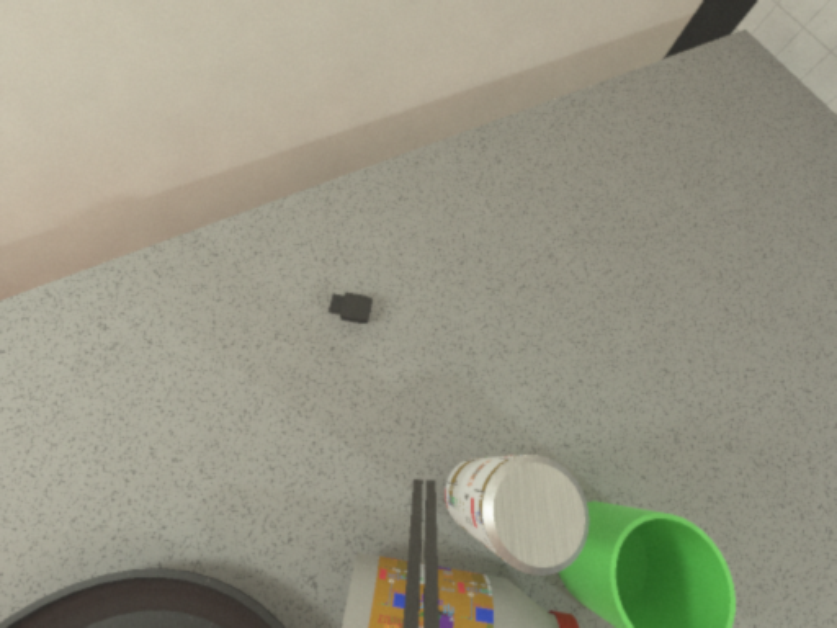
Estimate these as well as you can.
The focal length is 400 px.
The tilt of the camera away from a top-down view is 21 deg.
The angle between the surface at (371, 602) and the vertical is 70 deg.
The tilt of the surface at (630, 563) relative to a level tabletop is 0 deg.
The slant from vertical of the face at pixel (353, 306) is 90 deg.
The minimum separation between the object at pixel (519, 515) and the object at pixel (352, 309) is 14.0 cm.
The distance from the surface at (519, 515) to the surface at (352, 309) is 21.4 cm.
